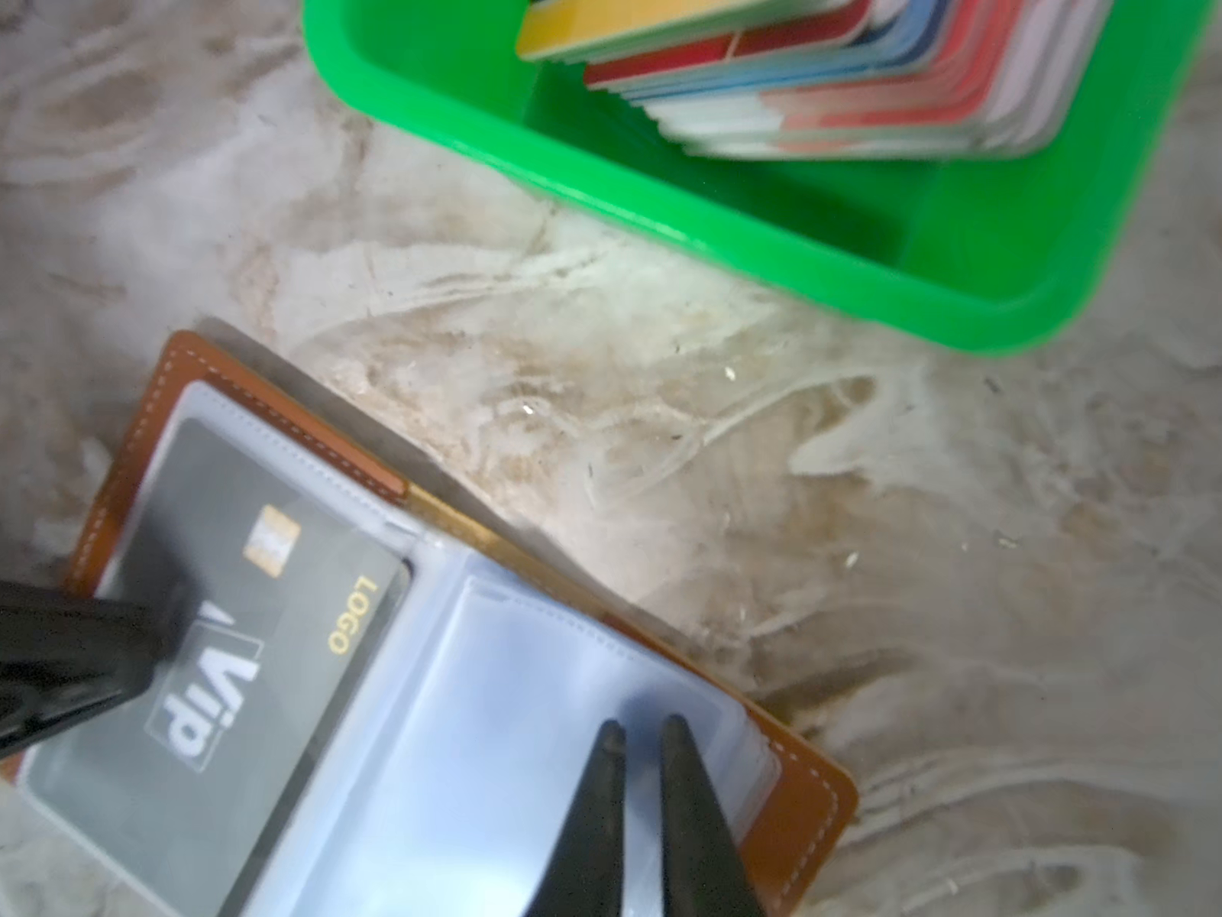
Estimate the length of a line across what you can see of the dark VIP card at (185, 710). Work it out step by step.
Physical span ~ 8.5 cm
Endpoints: (110, 857), (300, 491)
Span in pixels = sqrt((300 - 110)**2 + (857 - 491)**2) = 412 px
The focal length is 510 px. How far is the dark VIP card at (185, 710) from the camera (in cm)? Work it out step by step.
Depth = focal length * physical span / span in pixels = 510 * 8.5 / 412 = 10.5 cm
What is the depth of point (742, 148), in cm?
8.6
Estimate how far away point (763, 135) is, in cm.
8.1
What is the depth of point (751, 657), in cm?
10.0
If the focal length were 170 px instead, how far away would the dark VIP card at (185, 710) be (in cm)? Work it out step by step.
Depth = focal length * physical span / span in pixels = 170 * 8.5 / 412 = 3.5 cm
